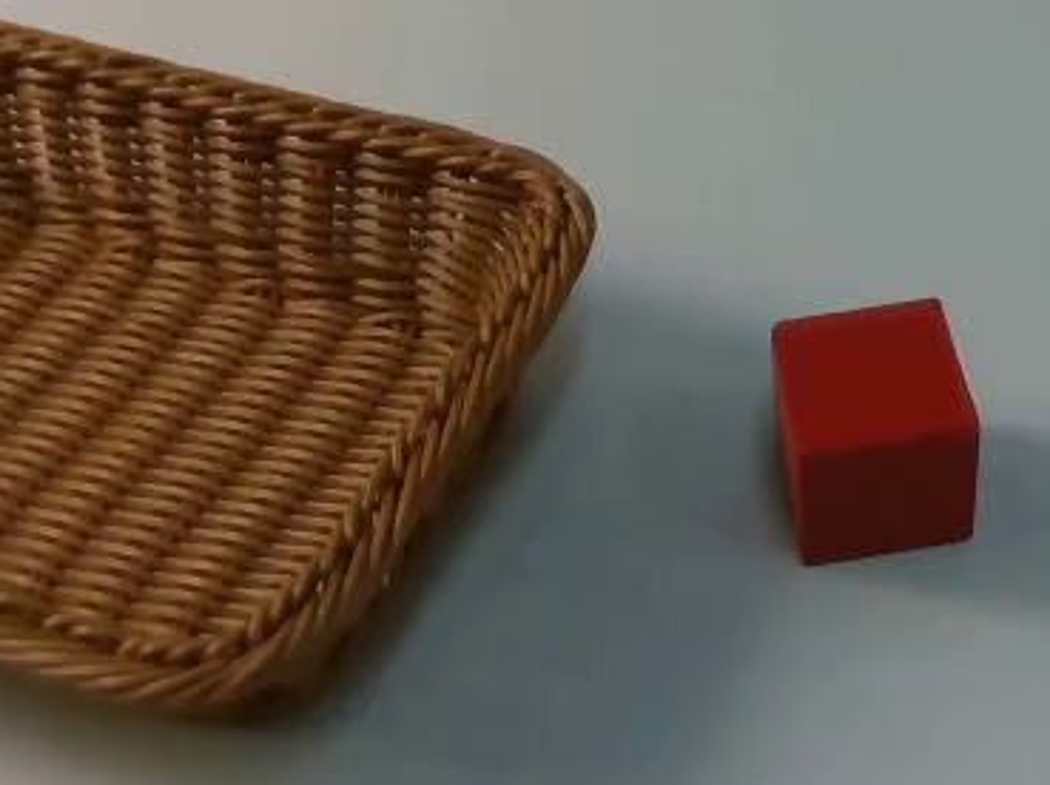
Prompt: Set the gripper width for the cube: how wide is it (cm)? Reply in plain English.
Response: To fit around the cube, the fingers should spread 5.5 centimetres.

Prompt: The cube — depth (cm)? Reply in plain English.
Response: From where the picture was taken, the cube is about 46.0 centimetres away.

